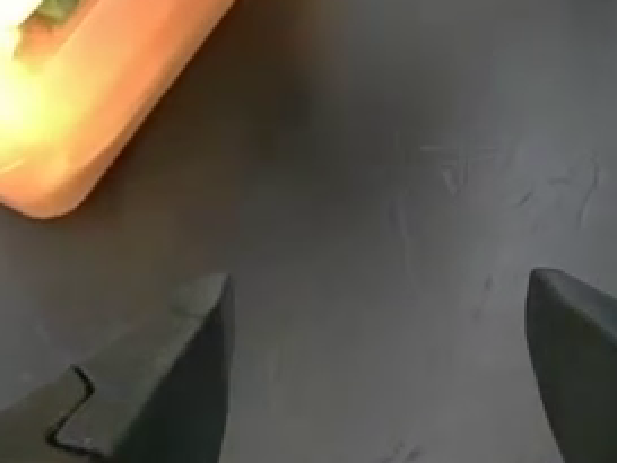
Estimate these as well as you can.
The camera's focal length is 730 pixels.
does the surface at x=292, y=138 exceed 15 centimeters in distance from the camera yes
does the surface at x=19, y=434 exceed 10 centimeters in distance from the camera no
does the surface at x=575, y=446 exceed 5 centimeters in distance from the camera yes
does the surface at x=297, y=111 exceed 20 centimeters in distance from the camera yes
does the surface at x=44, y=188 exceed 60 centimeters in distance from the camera no
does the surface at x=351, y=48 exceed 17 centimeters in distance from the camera yes
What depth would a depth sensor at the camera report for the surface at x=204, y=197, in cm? 30.9
